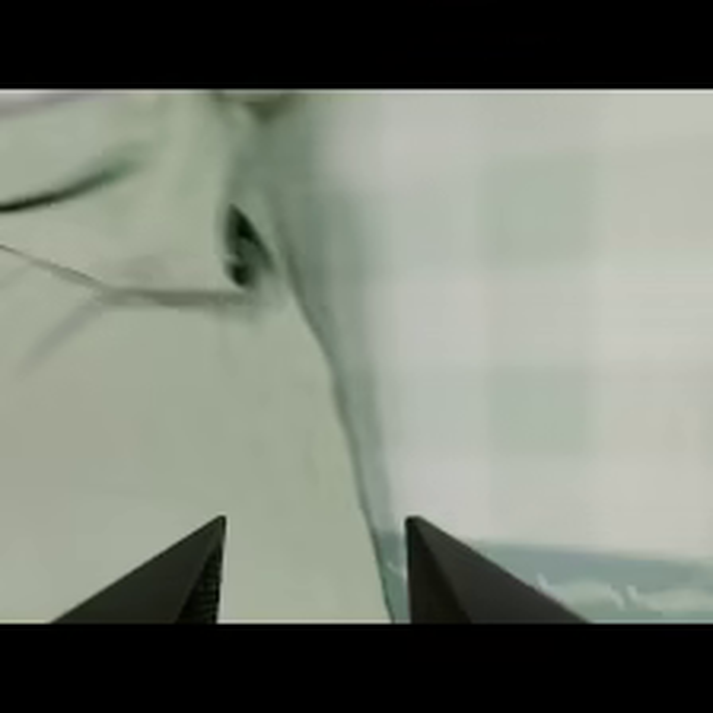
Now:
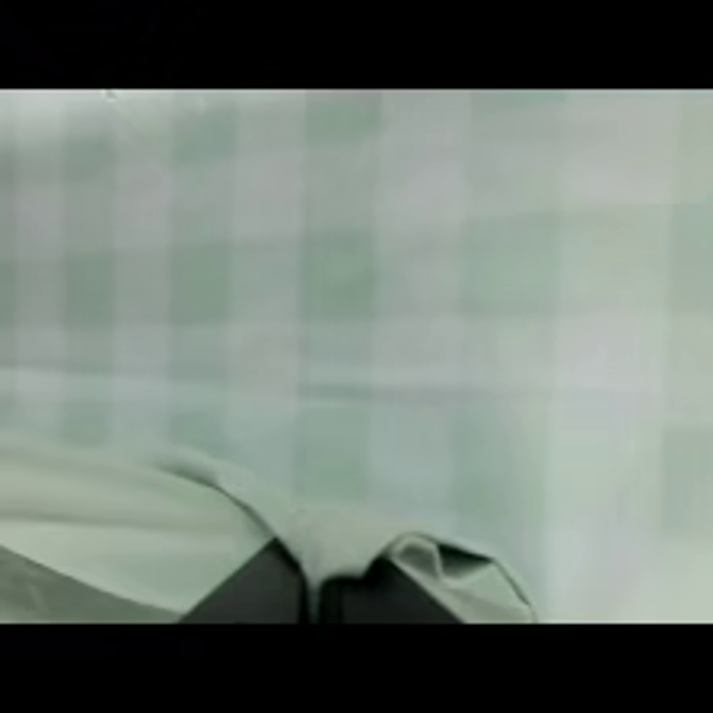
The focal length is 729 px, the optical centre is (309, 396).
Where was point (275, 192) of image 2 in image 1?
out of view
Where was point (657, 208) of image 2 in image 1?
out of view
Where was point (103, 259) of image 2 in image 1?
out of view
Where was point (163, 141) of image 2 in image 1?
out of view
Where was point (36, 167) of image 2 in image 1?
out of view
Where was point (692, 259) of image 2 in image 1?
out of view
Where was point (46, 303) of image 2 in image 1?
out of view
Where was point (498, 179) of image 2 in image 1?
out of view
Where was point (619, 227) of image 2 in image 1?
out of view
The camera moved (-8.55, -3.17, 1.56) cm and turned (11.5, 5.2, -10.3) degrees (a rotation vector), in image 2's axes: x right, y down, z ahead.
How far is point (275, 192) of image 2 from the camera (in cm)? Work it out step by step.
In image 1: out of view, so can't triangulate
Depth ~ 35.3 cm
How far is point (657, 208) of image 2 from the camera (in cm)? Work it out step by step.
In image 1: out of view, so can't triangulate
Depth ~ 27.6 cm
